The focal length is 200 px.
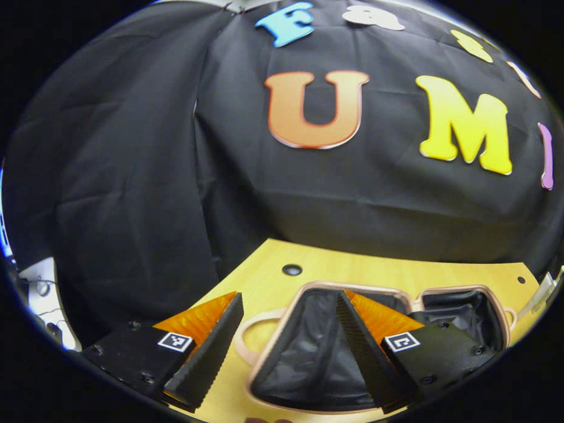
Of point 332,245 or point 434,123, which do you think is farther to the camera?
point 332,245

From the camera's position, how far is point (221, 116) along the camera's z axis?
1.692 feet

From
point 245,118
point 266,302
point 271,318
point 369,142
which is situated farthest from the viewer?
point 245,118

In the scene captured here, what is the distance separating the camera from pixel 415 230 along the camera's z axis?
43.1 centimetres

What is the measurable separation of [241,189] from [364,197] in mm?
361

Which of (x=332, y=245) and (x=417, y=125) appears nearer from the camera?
(x=417, y=125)

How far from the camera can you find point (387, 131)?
38.8 cm

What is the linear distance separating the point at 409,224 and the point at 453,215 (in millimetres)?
139

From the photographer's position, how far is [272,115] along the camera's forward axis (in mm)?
493

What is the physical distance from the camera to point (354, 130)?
423mm

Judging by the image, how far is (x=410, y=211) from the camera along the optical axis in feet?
1.381

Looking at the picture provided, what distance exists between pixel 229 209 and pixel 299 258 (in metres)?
0.297

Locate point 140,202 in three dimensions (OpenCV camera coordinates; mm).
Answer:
(-431, -30, 473)

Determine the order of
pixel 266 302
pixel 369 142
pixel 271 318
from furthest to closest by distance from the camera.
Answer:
pixel 369 142
pixel 266 302
pixel 271 318

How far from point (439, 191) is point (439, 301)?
1.002 ft

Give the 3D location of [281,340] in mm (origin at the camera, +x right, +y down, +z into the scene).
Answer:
(-4, 185, 195)

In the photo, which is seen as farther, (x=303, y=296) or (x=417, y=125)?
(x=417, y=125)

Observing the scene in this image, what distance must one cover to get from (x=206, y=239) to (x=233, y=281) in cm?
30.2

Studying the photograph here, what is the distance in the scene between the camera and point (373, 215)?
1.530 feet

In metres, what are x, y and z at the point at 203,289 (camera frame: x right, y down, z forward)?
(-0.305, 0.333, 0.641)

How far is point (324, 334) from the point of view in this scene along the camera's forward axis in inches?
8.68

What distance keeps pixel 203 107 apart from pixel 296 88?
1.009ft

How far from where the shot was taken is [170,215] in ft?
1.787
